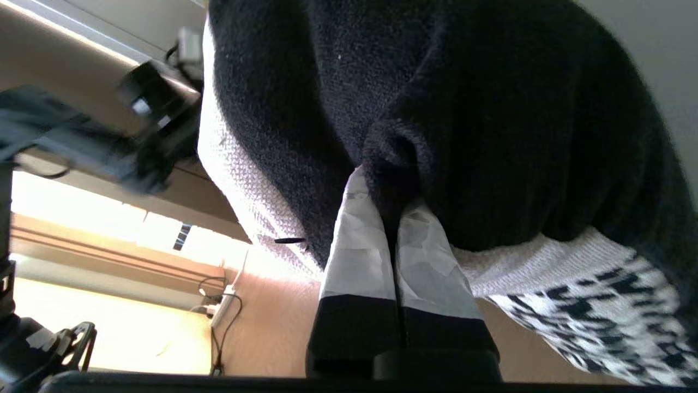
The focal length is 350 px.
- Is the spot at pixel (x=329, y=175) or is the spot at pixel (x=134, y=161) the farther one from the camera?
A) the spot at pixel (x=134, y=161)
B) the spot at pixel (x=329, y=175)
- A
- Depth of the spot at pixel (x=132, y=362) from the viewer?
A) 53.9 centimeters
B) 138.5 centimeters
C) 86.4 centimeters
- B
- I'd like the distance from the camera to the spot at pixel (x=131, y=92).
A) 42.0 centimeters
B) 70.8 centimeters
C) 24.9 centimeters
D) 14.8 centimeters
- A
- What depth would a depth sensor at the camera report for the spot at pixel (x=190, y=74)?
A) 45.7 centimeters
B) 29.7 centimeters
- A
